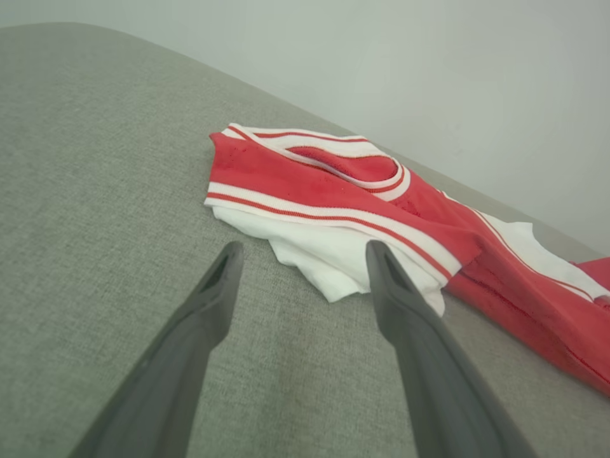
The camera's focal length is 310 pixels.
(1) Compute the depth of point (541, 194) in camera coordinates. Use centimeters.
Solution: The depth is 58.5 cm.
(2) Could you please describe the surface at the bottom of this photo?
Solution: A plain grey, fabric-like surface
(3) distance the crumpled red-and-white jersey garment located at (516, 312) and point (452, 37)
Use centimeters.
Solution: About 44.0 cm.
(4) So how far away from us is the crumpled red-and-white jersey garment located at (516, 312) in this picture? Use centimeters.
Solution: The camera is 19.9 cm from the crumpled red-and-white jersey garment located at (516, 312).
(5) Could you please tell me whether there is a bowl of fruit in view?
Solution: No, there is no bowl of fruit in view.
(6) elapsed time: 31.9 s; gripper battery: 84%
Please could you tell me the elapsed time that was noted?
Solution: 31.9 s
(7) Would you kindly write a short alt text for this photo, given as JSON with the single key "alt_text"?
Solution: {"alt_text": "Two dark gripper fingers reaching towards crumpled red and white striped fabric"}
